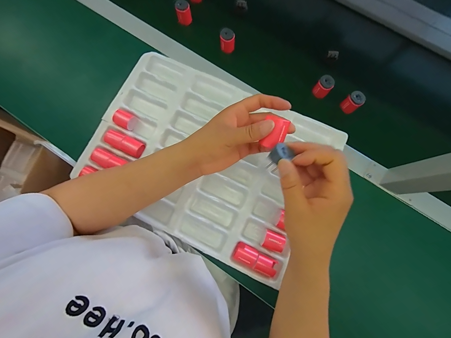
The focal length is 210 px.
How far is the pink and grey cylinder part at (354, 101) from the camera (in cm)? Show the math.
Opposite edges: (341, 110), (363, 94)
Real size ≈ 5.6 cm
Size in pixels = √((363 − 341)² + (110 − 94)²) = 27 px
Distance from the camera = focal length × real size / size in pixels = 210 × 5.6 / 27 = 43.6 cm
